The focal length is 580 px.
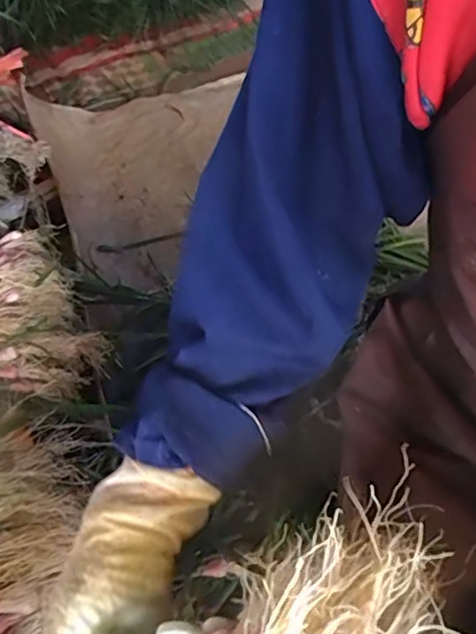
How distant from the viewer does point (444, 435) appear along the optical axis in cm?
37.7

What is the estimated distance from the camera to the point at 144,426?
1.235ft

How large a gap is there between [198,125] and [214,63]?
0.942 feet

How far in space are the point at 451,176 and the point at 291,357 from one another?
15.6cm

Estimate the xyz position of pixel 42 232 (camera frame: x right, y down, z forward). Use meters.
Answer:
(-0.230, -0.100, 0.681)

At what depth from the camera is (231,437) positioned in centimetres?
38.2

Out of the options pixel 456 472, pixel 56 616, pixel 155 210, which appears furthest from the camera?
pixel 155 210

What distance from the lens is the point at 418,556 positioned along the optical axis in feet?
0.997

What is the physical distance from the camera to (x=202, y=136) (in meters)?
1.120

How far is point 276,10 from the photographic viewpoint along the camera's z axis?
254 mm

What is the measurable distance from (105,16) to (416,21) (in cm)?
139.2

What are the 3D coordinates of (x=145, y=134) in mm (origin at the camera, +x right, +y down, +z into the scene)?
(-190, -374, 1165)

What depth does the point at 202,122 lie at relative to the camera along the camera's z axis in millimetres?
1142

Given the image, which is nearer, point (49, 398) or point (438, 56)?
point (438, 56)

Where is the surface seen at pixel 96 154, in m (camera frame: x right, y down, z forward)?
(-0.275, -0.319, 1.113)

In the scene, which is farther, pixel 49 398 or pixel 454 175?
pixel 49 398

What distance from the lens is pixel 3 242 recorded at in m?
0.657

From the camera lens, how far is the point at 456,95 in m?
0.235

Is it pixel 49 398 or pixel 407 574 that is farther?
pixel 49 398

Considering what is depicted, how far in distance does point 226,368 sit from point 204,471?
0.064m

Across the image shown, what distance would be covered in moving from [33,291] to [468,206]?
49.9 centimetres

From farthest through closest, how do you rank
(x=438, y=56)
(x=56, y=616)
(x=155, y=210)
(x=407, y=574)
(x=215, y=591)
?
(x=155, y=210) → (x=215, y=591) → (x=56, y=616) → (x=407, y=574) → (x=438, y=56)

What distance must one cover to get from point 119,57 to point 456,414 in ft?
4.171
